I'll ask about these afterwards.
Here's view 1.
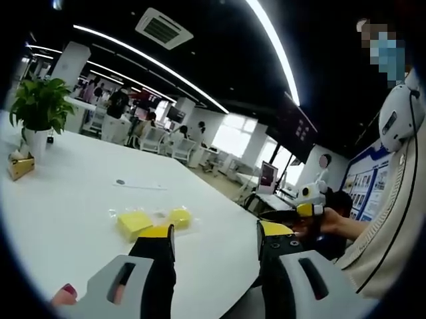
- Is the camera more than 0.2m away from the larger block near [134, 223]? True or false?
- True
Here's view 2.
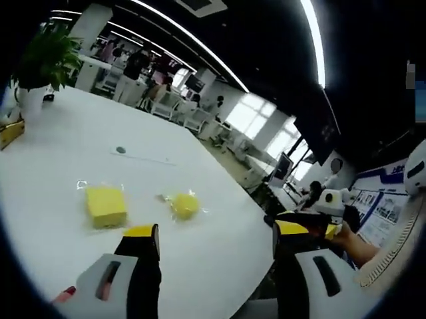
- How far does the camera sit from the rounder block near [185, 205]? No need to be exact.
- 0.4m
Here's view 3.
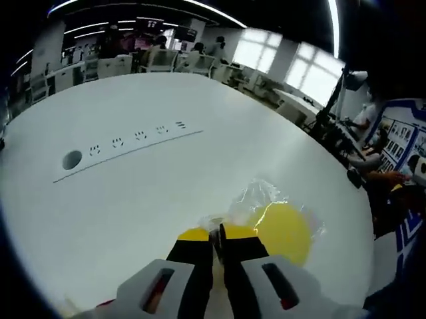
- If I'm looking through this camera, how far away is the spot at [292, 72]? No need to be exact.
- 3.3m
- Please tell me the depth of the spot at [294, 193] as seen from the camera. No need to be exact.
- 0.2m
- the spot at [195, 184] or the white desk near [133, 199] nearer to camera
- The white desk near [133, 199]
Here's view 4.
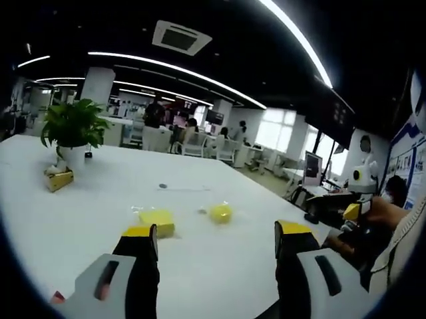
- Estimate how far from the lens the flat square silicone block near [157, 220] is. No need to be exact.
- 0.3m
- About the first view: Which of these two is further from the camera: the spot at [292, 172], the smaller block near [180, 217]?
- The spot at [292, 172]
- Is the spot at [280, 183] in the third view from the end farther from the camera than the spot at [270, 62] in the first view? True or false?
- False
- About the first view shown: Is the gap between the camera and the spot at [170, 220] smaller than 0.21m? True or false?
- False
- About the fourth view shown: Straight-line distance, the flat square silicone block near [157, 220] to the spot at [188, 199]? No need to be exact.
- 0.2m
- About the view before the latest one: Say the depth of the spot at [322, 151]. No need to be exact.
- 0.4m
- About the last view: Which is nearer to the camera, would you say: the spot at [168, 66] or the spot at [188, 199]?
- The spot at [188, 199]
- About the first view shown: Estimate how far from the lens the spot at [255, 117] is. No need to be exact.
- 5.5m
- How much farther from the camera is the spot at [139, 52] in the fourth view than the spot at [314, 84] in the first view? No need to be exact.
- 0.7m
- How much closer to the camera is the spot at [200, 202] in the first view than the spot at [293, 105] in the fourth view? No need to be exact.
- 3.5m
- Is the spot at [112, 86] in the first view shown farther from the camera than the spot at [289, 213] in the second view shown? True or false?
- True
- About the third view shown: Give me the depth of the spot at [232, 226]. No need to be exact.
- 0.1m
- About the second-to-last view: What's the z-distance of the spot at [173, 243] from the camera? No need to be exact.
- 0.1m
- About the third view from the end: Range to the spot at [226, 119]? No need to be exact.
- 5.8m
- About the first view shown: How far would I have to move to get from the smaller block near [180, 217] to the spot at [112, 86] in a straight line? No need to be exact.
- 7.2m
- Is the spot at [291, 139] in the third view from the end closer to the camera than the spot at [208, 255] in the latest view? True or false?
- False
